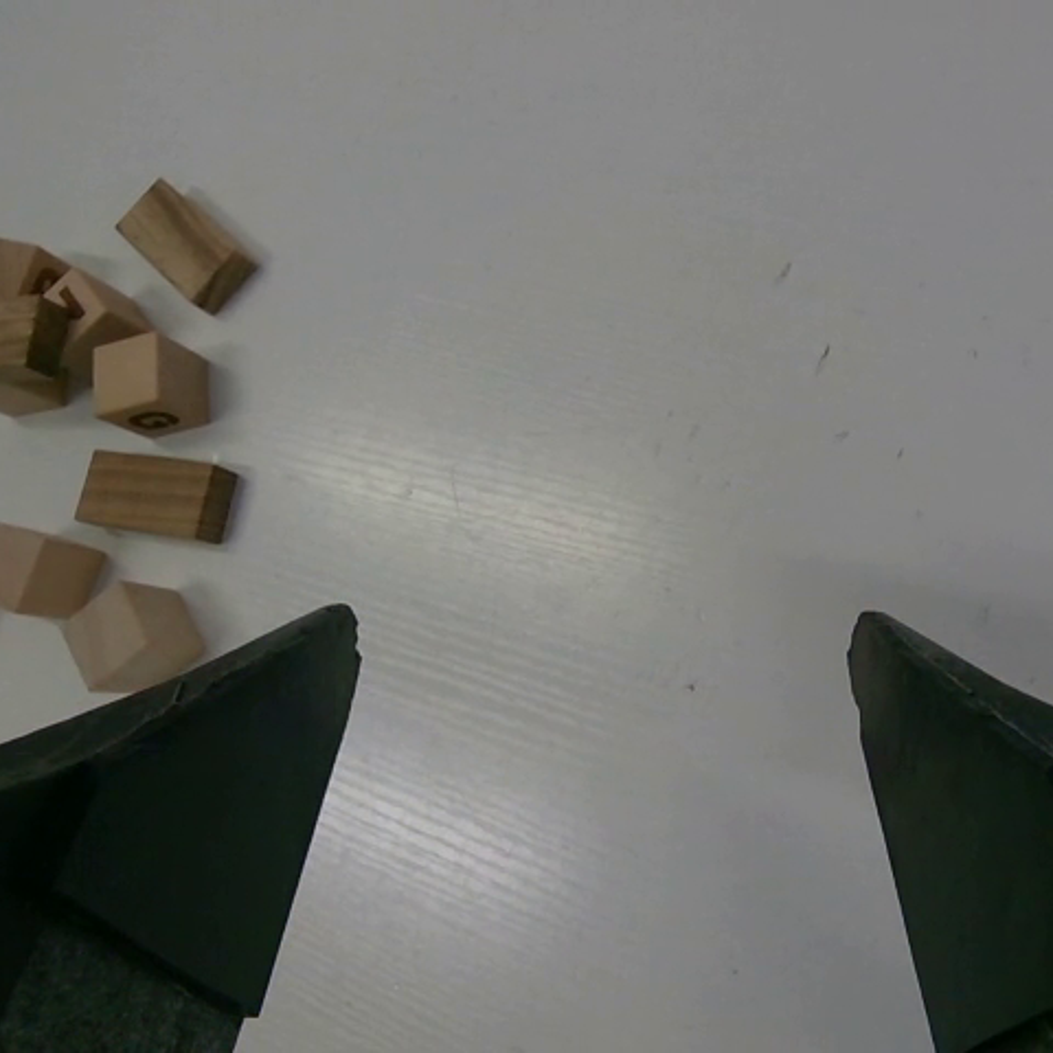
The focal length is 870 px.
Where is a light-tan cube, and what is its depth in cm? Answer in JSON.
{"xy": [27, 571], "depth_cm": 32.1}
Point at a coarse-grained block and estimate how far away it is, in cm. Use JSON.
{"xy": [134, 637], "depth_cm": 30.4}
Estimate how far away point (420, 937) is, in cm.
28.7
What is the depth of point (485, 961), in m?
0.281
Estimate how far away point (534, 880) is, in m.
0.283
